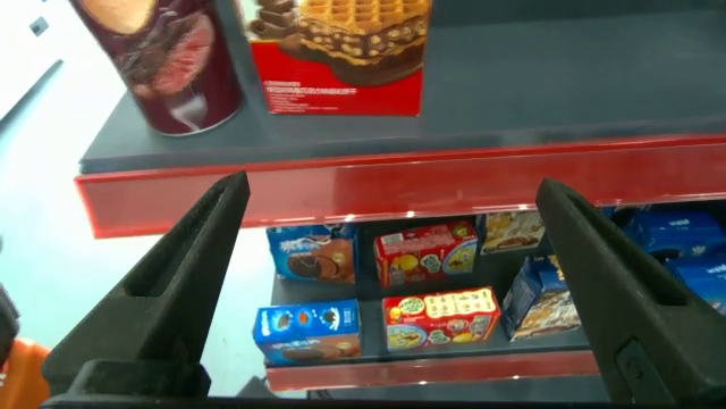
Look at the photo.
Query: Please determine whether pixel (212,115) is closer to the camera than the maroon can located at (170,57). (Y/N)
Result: N
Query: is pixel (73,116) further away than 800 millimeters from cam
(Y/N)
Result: Y
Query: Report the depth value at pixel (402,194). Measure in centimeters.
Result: approx. 21.2 centimeters
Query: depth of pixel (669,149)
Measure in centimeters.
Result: approx. 20.7 centimeters
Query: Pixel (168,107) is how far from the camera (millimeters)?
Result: approx. 203 millimeters
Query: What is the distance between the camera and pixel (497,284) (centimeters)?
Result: approx. 54.6 centimeters
